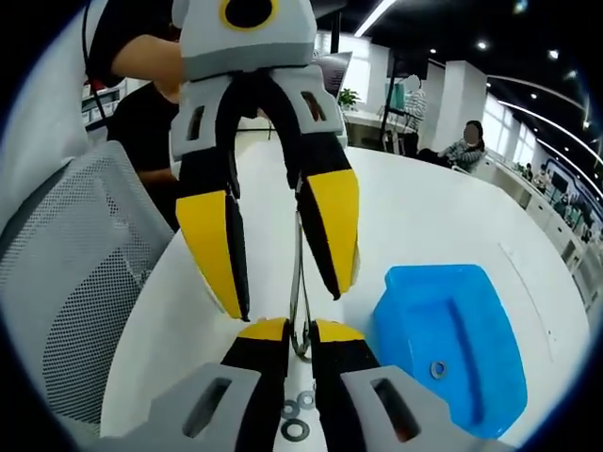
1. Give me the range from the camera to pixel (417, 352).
126 millimeters or so.
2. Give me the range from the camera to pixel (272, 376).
56 millimeters or so.
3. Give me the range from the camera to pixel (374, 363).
61 millimeters or so.
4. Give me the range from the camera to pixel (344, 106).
2559 millimeters or so.
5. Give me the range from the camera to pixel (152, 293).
153 millimeters or so.
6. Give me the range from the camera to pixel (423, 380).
104 millimeters or so.
